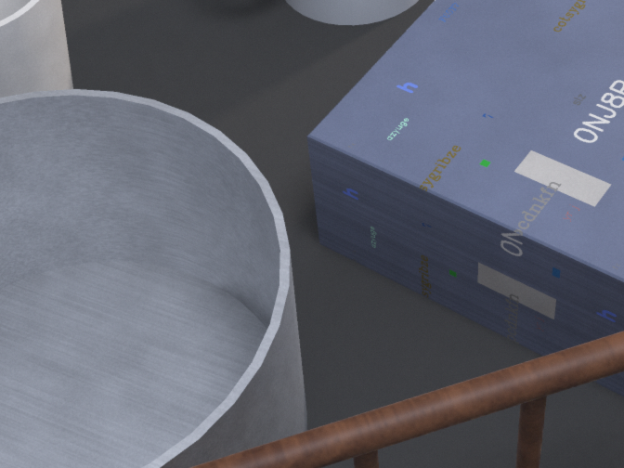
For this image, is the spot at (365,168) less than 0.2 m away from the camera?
No.
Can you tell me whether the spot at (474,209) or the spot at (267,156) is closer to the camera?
The spot at (474,209).
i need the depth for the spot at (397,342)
0.500 m.
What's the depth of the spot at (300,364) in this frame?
0.450 m.
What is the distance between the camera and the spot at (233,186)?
0.455 m.
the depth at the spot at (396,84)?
0.498 m.
